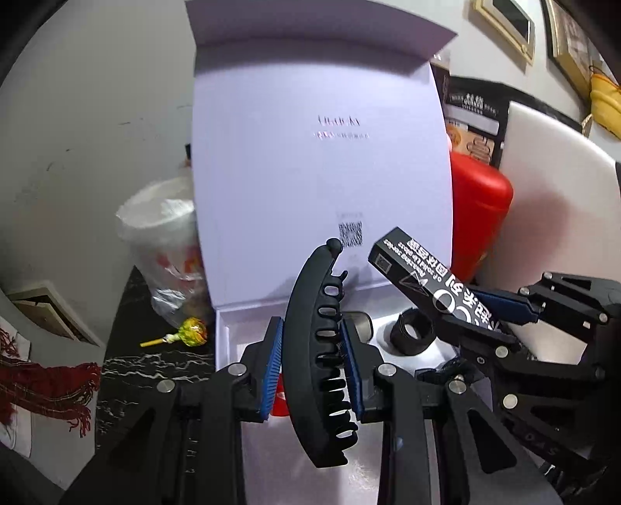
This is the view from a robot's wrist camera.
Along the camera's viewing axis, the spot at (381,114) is 16.3 centimetres out.
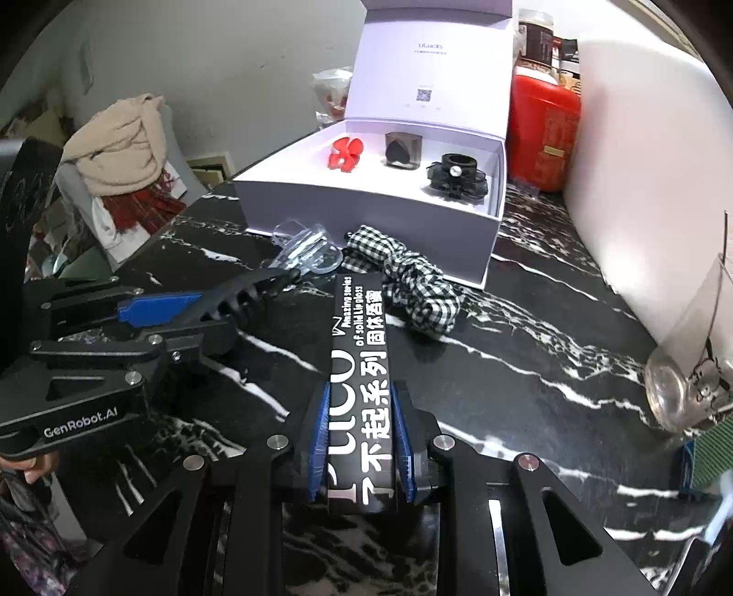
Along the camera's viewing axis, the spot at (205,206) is 31.8 centimetres out.
